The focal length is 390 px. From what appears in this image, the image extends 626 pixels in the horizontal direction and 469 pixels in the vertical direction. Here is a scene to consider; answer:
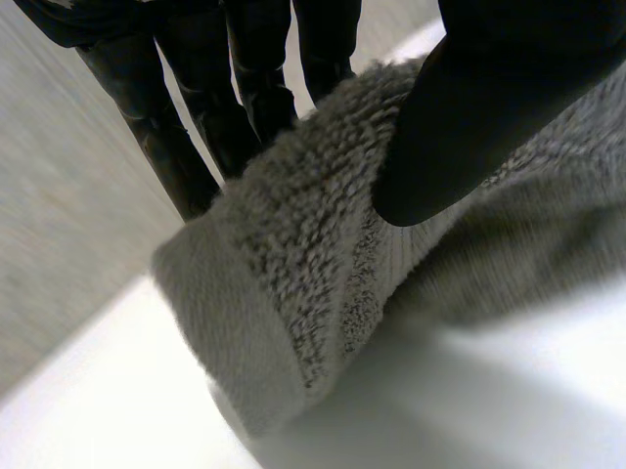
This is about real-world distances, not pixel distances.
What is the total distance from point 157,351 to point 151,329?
0.173 ft

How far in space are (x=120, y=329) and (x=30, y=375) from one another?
0.548 feet

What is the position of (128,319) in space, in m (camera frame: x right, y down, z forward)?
(-0.204, 0.091, 0.421)

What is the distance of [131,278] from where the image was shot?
53.1 centimetres

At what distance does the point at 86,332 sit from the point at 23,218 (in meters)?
0.158

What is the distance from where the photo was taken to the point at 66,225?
1.583 ft

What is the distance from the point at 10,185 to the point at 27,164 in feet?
0.101

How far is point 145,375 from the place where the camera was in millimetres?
297

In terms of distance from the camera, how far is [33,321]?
0.469 meters

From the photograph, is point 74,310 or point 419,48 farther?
point 419,48

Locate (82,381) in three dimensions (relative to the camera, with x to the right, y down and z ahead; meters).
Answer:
(-0.219, 0.137, 0.361)

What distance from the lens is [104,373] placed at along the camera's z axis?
0.346 metres

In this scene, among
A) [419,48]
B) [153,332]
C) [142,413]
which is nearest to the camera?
[142,413]

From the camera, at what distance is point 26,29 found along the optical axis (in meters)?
0.451

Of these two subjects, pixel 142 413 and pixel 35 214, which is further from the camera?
pixel 35 214

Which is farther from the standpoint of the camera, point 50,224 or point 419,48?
point 419,48

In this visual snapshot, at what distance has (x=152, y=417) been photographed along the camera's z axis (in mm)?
248

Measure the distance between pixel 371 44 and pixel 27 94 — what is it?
59.3 centimetres

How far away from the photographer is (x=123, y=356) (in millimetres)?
351

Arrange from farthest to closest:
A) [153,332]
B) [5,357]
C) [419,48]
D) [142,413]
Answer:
1. [419,48]
2. [5,357]
3. [153,332]
4. [142,413]

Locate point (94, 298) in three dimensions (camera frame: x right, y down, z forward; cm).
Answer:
(-29.1, 8.1, 50.6)

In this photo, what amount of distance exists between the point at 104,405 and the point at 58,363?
0.677 ft

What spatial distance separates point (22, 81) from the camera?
0.450 m
